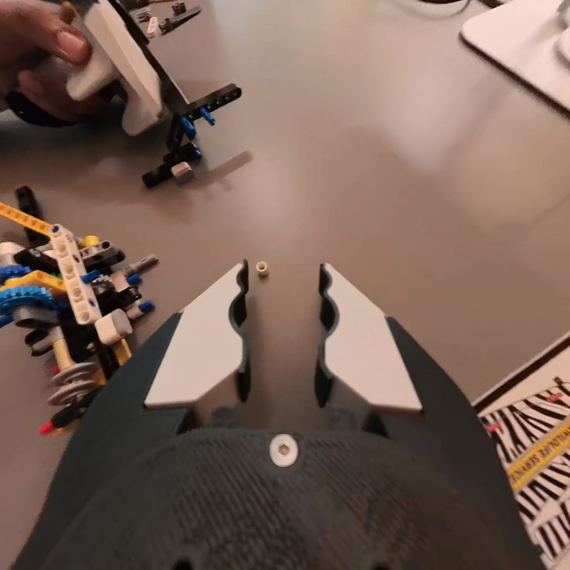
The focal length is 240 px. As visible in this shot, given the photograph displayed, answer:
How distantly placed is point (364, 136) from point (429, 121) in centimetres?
6.0

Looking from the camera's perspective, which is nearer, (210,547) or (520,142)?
(210,547)

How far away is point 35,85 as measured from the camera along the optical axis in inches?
6.97

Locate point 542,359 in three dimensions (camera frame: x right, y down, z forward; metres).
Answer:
(0.154, 0.044, 0.143)

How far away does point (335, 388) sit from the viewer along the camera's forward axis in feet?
0.230

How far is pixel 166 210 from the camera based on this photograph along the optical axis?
0.195 metres

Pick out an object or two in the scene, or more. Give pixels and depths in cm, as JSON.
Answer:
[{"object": "striped booklet", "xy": [539, 447], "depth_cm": 12.8}, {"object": "large part-built model", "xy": [71, 293], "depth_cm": 13.0}, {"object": "small cream bush", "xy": [262, 269], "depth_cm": 17.4}, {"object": "white board", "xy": [524, 52], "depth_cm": 23.2}, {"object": "grey table", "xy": [370, 185], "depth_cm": 19.4}]

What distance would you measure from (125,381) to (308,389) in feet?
0.339

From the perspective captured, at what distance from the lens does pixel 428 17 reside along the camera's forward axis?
0.875 feet

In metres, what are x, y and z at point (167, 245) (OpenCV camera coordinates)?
(-0.090, -0.031, 0.184)

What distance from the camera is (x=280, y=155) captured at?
0.209 m

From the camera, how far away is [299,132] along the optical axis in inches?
8.58

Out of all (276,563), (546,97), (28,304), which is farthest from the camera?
(546,97)

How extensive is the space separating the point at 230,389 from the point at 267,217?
145mm

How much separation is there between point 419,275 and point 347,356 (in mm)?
119

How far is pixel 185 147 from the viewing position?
0.200 metres

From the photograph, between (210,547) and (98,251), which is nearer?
(210,547)

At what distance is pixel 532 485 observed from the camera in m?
0.122
